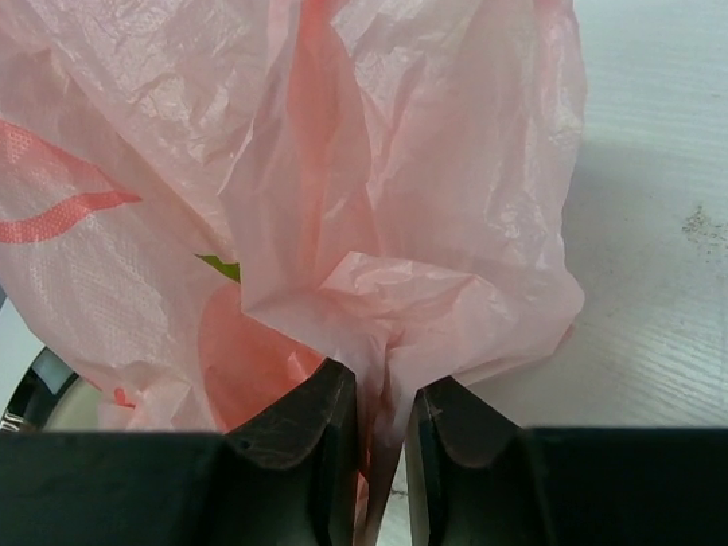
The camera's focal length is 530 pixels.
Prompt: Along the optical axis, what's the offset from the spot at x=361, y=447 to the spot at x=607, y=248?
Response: 9.4 centimetres

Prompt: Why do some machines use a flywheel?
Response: A flywheel stores rotational energy and helps keep the machine's speed steady.

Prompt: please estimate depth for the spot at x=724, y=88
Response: 20.3 centimetres

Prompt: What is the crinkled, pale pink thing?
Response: a thin plastic bag

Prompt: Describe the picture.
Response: A dark two-fingered gripper pinches a crumpled, translucent pink plastic bag with red markings above a pale, scuffed surface.

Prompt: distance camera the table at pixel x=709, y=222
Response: 19.3 centimetres

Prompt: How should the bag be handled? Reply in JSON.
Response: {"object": "plastic bag", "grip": "pinch a gathered fold firmly", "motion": "lift slowly", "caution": "thin plastic can tear or snag"}

